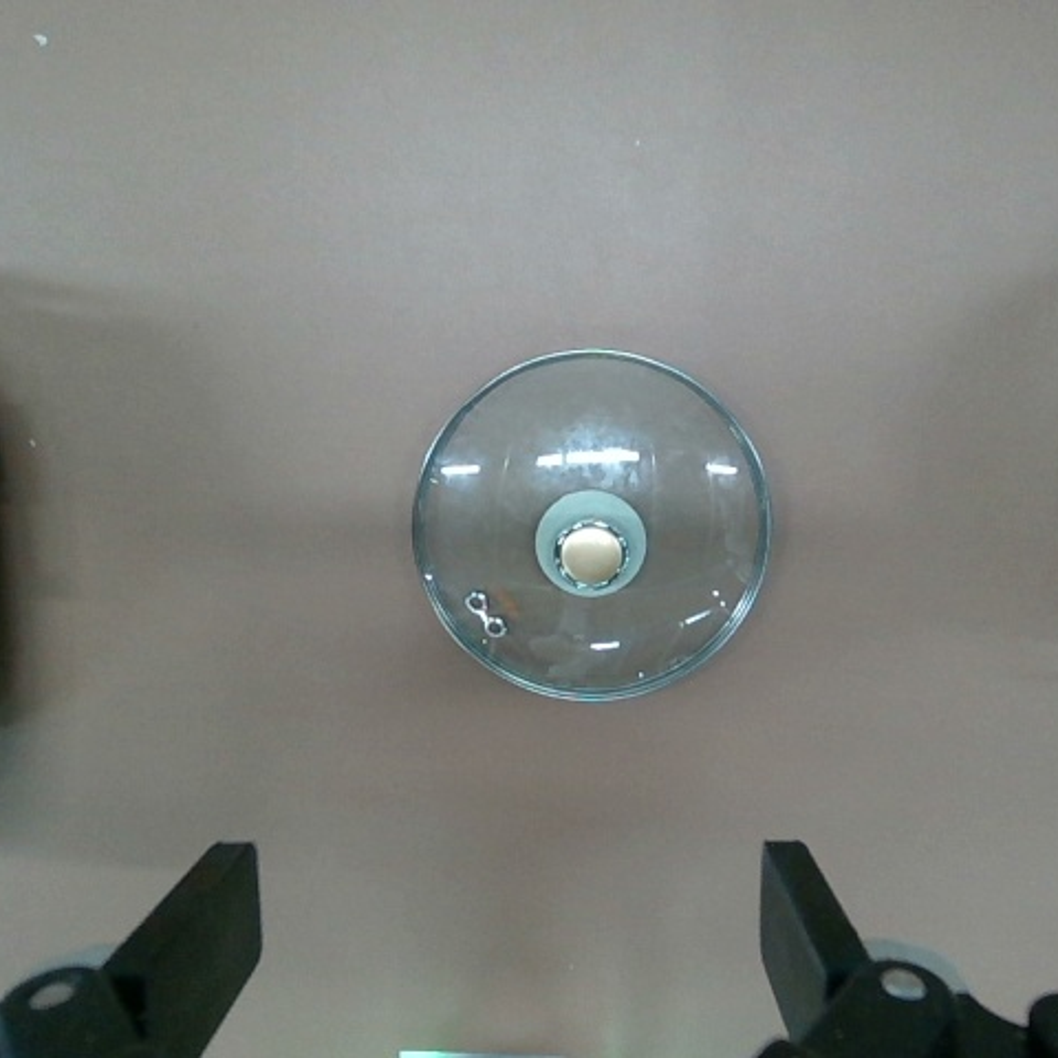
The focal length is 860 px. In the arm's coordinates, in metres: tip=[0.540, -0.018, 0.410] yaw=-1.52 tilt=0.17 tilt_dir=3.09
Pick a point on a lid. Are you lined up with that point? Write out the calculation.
Lid: at (591, 508)
Where the gripper would land: (560, 473)
Error right in the picture ≈ 0.020 m
Error up in the picture ≈ -0.016 m
Picture right, in the arm's axes = (cos(yaw), sin(yaw)) = (cos(-1.52), sin(-1.52)) = (0.051, -0.999)
Picture up, in the arm's axes = (-sin(yaw), cos(yaw)) = (0.999, 0.051)
Move = error right × picture right + error up × picture up = 0.020 × (0.051, -0.999) + (-0.016) × (0.999, 0.051) = (-0.015, -0.021) m
Goal = tip + move = (0.540, -0.018) + (-0.015, -0.021) = (0.525, -0.039) m
Distance to move = √((-0.015)² + (-0.021)²) = 0.026 m
Lined up (within 0.02 m)? 0.026 ≥ 0.02, so no
